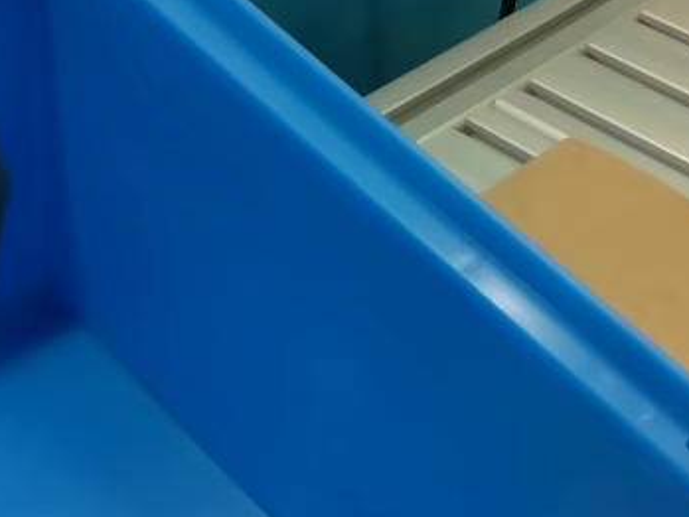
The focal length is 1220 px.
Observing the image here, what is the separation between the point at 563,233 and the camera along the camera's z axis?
1.367 feet

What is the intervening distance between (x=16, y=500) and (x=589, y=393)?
6.77 inches

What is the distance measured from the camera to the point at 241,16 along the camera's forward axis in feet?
0.765

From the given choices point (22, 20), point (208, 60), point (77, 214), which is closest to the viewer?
point (208, 60)

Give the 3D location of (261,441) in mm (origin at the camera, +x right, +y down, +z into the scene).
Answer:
(-20, 45, 296)

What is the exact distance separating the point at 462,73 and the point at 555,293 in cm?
30.4

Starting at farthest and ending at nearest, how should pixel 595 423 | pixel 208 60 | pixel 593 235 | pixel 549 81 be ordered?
pixel 549 81, pixel 593 235, pixel 208 60, pixel 595 423

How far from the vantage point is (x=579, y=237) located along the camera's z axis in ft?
1.364

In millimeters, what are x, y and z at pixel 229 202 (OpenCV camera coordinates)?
(-24, -12, 253)

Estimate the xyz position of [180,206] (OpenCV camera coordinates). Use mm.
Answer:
(-36, -11, 271)

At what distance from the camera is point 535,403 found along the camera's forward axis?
0.671 ft

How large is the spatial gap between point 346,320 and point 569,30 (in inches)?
12.54

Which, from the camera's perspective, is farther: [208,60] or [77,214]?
[77,214]

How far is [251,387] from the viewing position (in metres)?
0.286

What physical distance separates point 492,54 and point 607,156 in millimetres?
79

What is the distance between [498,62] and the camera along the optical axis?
507 mm

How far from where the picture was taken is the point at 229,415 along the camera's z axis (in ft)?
0.995

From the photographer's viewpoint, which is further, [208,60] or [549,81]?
[549,81]

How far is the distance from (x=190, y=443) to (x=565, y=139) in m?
0.203

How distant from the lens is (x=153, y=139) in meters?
0.265

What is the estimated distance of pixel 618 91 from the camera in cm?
49.0

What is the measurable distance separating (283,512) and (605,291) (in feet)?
0.481

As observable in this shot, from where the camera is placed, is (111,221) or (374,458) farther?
(111,221)
